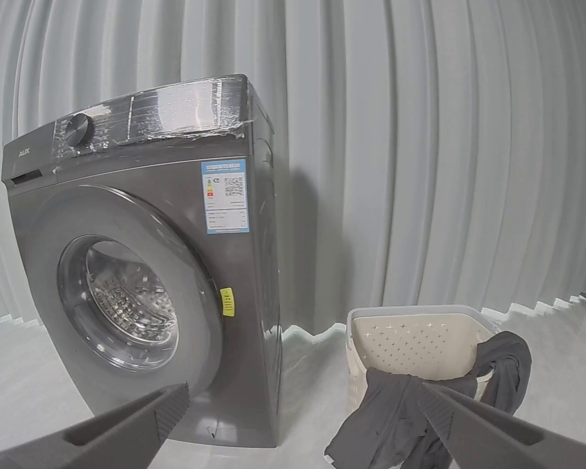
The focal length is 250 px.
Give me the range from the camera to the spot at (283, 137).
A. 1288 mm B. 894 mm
B

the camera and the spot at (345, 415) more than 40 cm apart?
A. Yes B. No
A

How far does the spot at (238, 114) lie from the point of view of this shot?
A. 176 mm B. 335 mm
B

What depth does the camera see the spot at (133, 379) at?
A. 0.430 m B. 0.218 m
A

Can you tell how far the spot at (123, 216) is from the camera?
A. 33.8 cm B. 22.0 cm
A

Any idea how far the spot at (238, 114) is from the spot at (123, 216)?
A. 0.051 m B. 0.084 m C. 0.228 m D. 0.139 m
C

